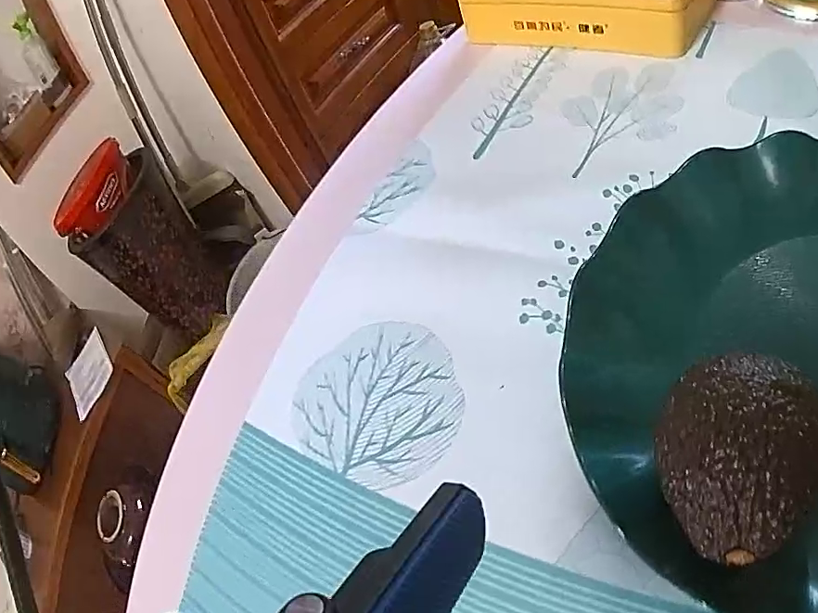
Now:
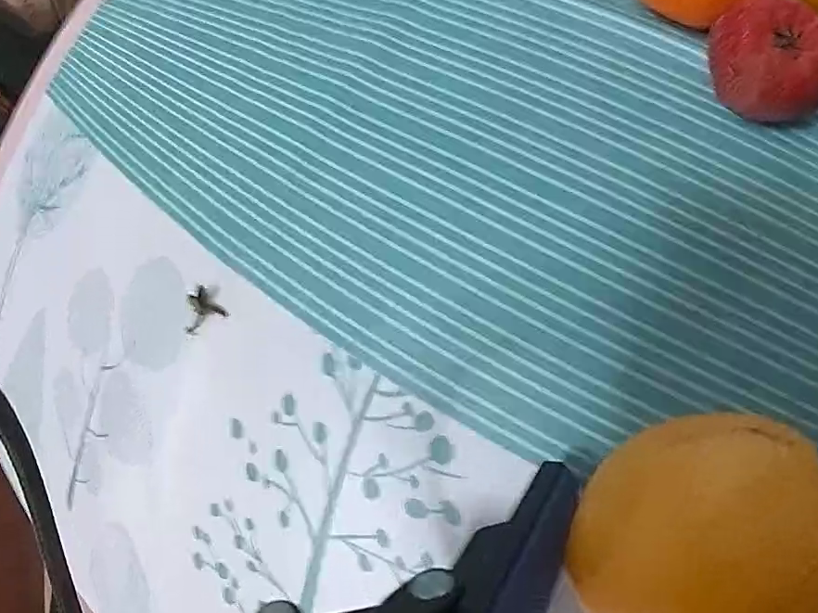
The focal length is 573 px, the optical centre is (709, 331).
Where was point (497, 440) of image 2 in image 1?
out of view
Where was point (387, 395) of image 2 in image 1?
out of view
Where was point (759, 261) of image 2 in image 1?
out of view
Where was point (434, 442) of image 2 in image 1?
out of view
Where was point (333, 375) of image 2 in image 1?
out of view
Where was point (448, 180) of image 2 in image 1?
out of view
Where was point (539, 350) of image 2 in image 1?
out of view
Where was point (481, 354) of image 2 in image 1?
out of view
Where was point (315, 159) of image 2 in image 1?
out of view
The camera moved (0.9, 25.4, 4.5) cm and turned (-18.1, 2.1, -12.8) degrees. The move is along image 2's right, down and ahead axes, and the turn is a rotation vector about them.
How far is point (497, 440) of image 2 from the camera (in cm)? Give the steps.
In image 1: out of view, so can't triangulate
Estimated depth: about 12.5 cm
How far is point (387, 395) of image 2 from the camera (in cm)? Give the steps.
In image 1: out of view, so can't triangulate
Estimated depth: about 12.3 cm
